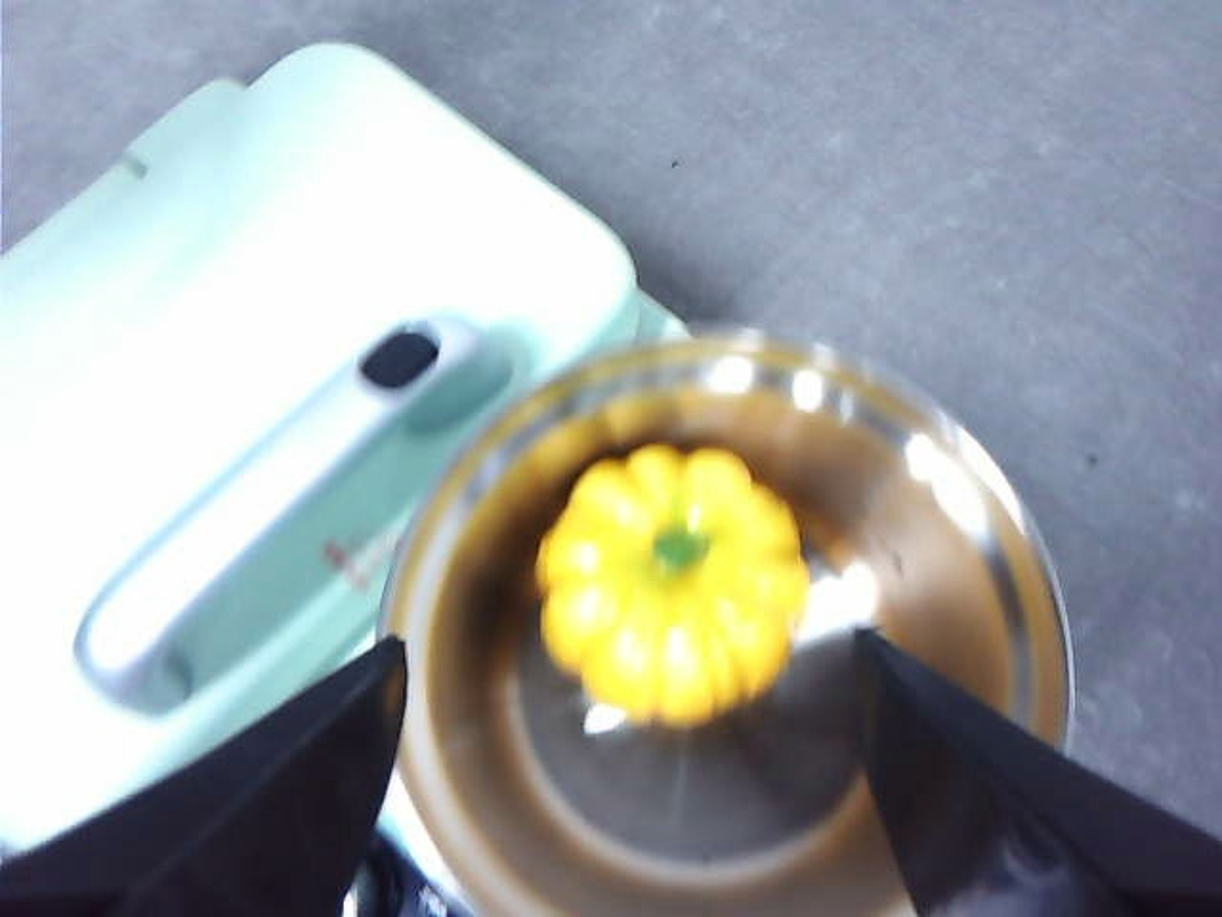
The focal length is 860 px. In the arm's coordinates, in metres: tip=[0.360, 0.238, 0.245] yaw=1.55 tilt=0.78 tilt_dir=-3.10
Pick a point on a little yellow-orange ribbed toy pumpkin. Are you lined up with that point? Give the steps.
Little yellow-orange ribbed toy pumpkin: pixel (669, 583)
Going straight down, the gripper lands at: (650, 749)
Offset right in the image ~ 0.006 m
Offset up in the image ~ 0.039 m
Image right, in the arm's axes = (cos(yaw), sin(yaw)) = (cos(1.55), sin(1.55)) = (0.021, 1.000)
Image up, in the arm's axes = (-sin(yaw), cos(yaw)) = (-1.000, 0.021)
Move = offset right * image right + offset up * image up = 0.006 * (0.021, 1.000) + 0.039 * (-1.000, 0.021) = (-0.039, 0.007) m
Goal = tip + move = (0.360, 0.238) + (-0.039, 0.007) = (0.321, 0.245) m
Distance to move = sqrt((-0.039)**2 + 0.007**2) = 0.040 m
Lined up (within 0.02 m)? 0.040 >= 0.02, so no
